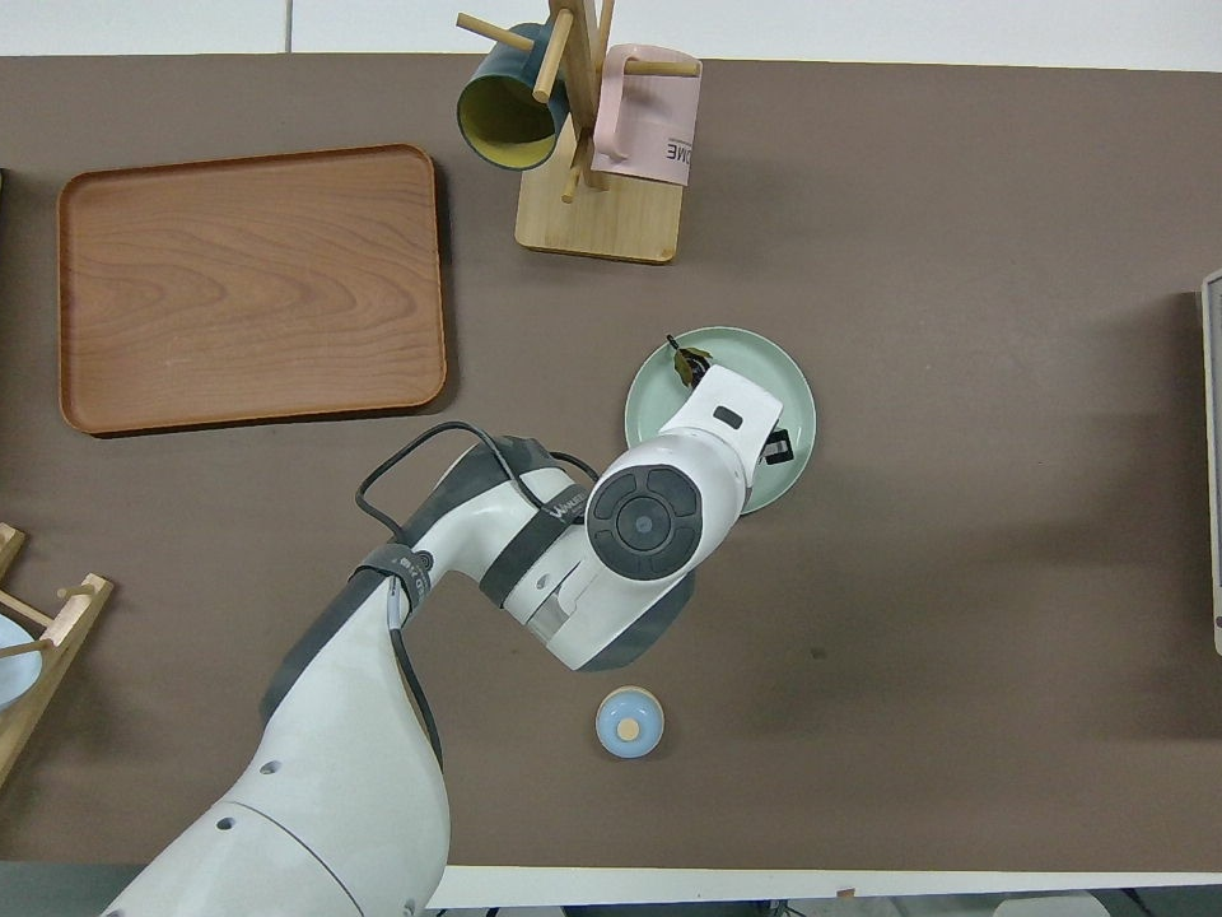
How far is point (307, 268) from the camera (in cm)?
85.7
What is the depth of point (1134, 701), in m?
0.838
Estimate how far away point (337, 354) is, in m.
0.851
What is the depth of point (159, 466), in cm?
84.6
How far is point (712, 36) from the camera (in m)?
0.889
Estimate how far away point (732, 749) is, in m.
0.834
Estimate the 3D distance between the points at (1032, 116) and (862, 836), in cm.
73.0
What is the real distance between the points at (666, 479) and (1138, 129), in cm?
69.9
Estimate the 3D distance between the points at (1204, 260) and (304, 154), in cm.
90.6
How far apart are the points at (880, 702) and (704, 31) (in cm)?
69.2
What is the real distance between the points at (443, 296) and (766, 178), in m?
0.343
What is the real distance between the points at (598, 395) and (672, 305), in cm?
11.7
